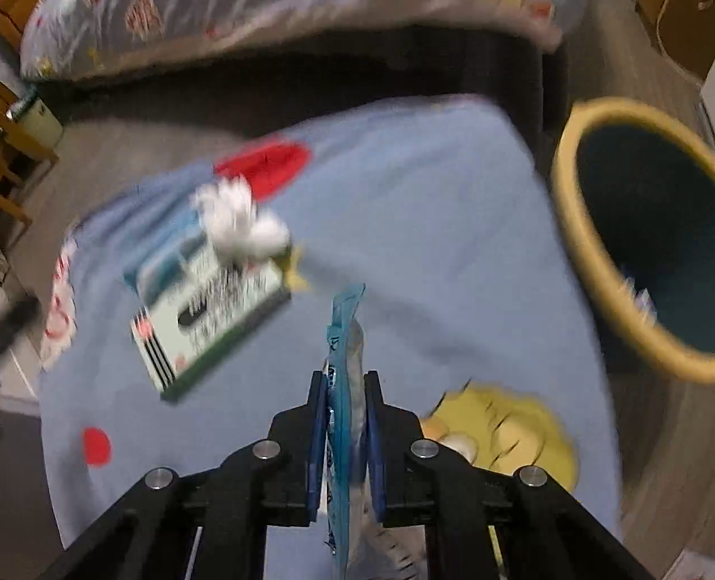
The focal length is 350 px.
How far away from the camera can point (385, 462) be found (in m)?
0.070

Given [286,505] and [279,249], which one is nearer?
[286,505]

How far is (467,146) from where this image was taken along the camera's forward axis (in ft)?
0.856

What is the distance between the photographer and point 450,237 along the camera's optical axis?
23.9 centimetres

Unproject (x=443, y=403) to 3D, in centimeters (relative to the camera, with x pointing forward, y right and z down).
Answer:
(20.3, 5.4, 7.0)

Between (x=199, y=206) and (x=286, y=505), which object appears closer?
(x=286, y=505)

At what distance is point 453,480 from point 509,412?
15.3 centimetres

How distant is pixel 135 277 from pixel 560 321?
0.313 metres

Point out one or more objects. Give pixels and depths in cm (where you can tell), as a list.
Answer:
- blue plastic wrapper (345,338)
- yellow-rimmed bin (658,236)
- box (209,315): 23.3 cm
- cloth-covered table (435,225): 24.5 cm

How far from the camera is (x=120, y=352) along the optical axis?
0.837ft

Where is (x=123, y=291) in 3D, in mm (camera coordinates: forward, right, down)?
(276, -222, 0)

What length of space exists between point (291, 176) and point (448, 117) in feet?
0.488

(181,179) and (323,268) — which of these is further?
(181,179)

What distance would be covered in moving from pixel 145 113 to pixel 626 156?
111.6cm

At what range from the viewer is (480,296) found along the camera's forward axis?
0.220 meters

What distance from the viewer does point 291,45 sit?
47.9 centimetres

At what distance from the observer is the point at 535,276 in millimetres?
217

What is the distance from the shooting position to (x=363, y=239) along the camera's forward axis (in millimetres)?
251
